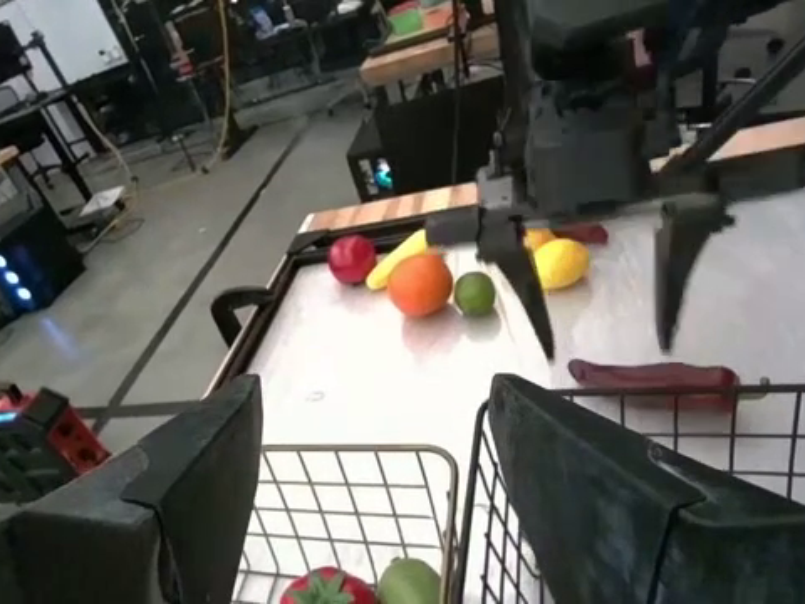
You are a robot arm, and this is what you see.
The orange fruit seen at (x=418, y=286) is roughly 74 mm across.
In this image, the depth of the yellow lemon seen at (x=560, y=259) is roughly 595 mm.
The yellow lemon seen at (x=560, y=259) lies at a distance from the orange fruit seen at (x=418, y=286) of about 158 mm.
